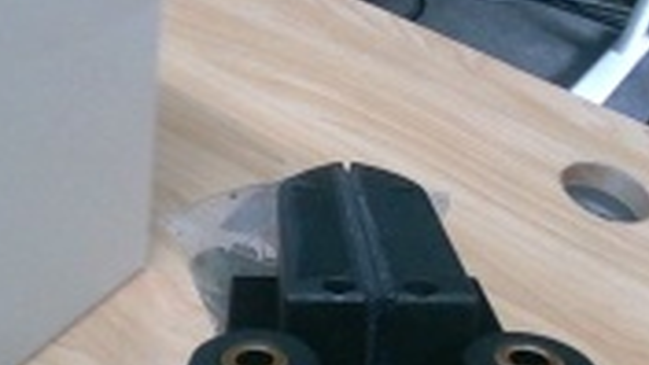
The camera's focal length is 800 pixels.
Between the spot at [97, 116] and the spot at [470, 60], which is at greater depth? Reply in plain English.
The spot at [470, 60] is farther.

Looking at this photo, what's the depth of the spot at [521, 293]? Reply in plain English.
0.365 m.

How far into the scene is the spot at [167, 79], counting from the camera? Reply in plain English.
It's 0.449 m away.

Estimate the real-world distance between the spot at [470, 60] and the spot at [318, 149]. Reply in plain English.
It comes to 0.151 m.

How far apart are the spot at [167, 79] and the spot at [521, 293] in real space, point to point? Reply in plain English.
0.223 m

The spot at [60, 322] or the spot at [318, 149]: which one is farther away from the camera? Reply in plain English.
The spot at [318, 149] is the more distant one.

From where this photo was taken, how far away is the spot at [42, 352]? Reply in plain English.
I'd say 0.293 m.

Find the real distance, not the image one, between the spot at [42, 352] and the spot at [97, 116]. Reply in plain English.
My estimate is 0.098 m.

